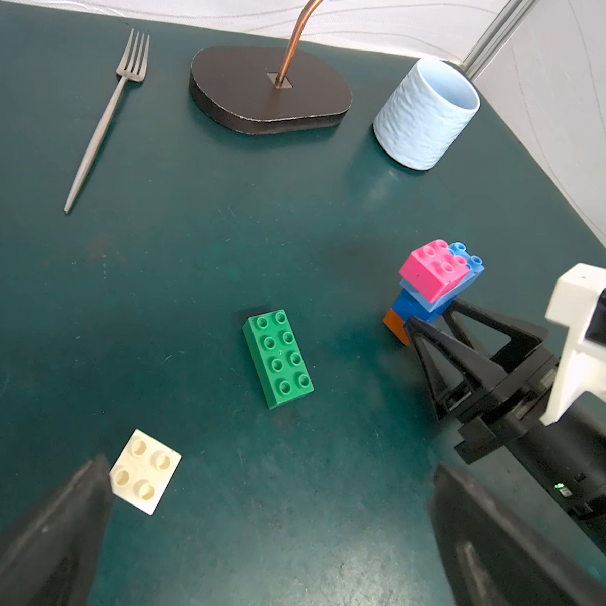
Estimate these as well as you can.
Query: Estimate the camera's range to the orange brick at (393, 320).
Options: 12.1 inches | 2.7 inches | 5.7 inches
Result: 12.1 inches
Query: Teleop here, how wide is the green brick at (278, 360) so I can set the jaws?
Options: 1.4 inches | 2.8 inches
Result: 1.4 inches
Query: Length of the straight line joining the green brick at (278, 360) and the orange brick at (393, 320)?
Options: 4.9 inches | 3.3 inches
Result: 4.9 inches
